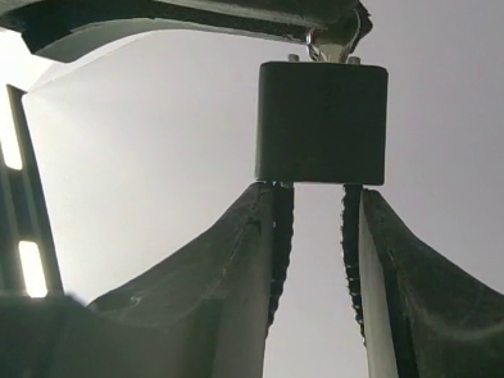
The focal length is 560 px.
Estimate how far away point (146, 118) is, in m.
0.972
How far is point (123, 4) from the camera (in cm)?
18.0
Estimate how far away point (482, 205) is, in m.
0.802
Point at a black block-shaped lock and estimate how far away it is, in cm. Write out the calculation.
Pixel: (319, 98)
Edges: (258, 121), (385, 125)
Size in the image = sqrt((385 - 258)**2 + (125 - 121)**2) = 127 px
True size ~ 3.2 cm
Depth = focal length * true size / size in the image = 560 * 3.2 / 127 = 14.1 cm
